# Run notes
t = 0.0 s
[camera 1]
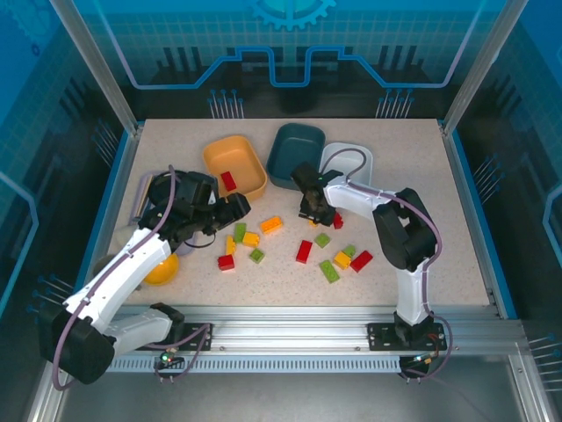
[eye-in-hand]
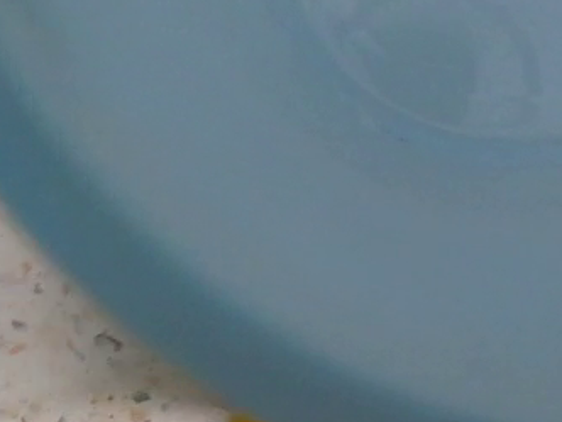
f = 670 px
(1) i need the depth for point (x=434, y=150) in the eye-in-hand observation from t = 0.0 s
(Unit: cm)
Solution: roughly 9.7 centimetres
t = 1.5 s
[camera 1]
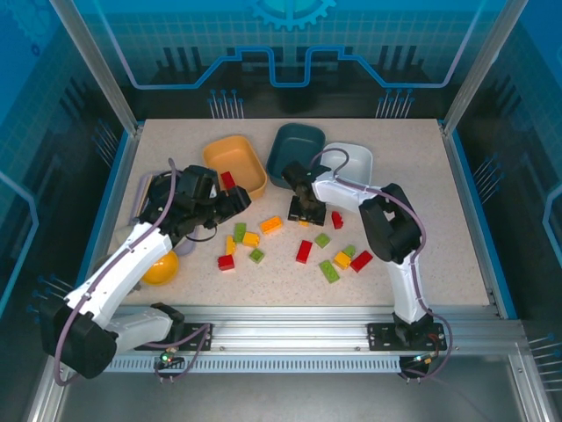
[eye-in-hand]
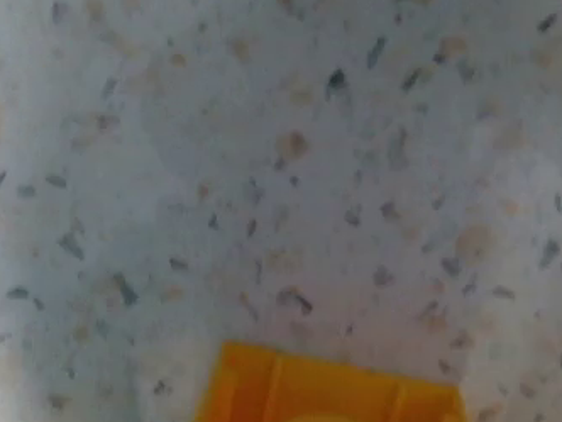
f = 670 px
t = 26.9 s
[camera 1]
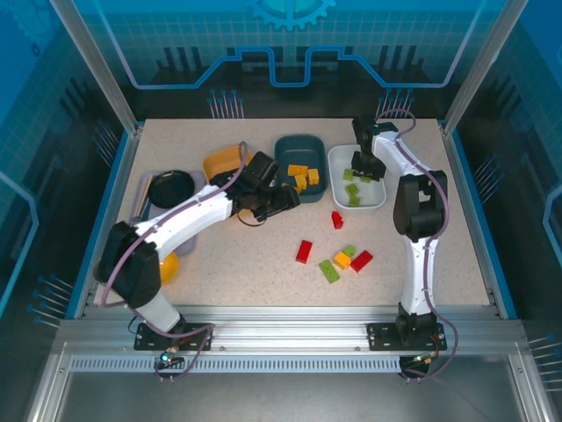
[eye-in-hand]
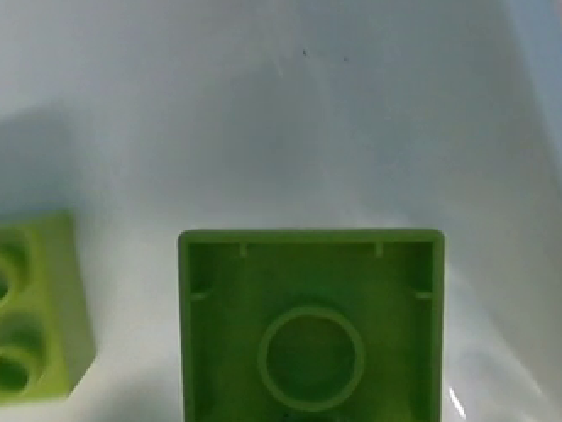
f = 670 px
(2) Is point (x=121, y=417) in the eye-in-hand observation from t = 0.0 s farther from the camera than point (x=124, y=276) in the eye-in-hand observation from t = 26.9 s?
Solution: no
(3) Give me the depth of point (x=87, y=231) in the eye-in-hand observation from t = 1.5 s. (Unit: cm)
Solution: roughly 8.4 centimetres
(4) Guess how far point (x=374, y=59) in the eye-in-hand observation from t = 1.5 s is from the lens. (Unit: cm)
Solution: roughly 7.5 centimetres
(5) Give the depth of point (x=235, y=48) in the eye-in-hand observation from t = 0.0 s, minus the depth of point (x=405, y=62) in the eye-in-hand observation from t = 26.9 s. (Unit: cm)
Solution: -3.2 centimetres
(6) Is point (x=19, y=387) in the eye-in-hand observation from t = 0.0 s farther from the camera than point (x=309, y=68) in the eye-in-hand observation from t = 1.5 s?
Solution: yes
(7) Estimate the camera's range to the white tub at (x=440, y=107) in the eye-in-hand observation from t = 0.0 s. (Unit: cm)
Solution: roughly 9.6 centimetres
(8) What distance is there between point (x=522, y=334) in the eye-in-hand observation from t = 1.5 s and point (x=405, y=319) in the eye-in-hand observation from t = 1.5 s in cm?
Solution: roughly 1.5 centimetres
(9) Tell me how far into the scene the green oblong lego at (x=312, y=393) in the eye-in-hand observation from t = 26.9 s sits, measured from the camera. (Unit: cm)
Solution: roughly 8.3 centimetres
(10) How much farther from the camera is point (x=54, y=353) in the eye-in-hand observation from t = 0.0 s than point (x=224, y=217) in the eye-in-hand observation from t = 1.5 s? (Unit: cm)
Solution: 2.8 centimetres
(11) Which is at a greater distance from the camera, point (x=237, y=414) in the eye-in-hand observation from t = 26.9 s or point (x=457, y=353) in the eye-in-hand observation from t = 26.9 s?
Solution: point (x=457, y=353) in the eye-in-hand observation from t = 26.9 s
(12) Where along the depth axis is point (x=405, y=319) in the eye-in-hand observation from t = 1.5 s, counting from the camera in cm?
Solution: roughly 8.2 centimetres
